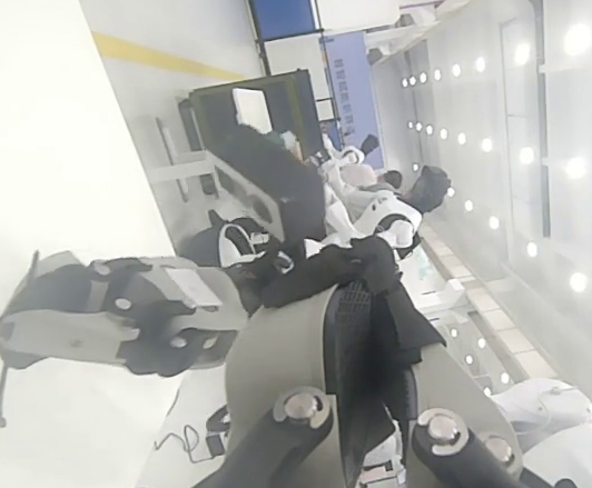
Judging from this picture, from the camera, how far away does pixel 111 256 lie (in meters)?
0.705

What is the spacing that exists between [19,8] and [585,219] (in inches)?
234.76

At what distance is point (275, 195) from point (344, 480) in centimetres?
17.9

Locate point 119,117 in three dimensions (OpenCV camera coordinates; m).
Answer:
(-0.247, -0.179, 0.832)

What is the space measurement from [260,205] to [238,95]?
2.124m

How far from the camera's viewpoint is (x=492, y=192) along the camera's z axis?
6.718m

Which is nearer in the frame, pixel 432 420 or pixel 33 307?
pixel 432 420

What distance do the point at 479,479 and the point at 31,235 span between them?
0.564 m

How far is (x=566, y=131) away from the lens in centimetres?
557.7

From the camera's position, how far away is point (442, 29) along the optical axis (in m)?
6.642

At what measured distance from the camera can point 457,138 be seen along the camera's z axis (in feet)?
22.346

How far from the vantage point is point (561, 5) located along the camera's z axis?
5.585 metres

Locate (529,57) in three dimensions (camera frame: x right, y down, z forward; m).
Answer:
(2.965, -2.291, 6.061)

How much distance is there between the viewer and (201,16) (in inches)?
173.77

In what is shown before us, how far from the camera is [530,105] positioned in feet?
19.953

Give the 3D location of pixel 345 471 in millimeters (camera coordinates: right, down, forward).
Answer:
(11, 47, 95)

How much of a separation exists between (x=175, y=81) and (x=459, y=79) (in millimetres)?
4508

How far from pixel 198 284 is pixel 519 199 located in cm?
687.5

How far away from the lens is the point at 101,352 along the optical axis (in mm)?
264
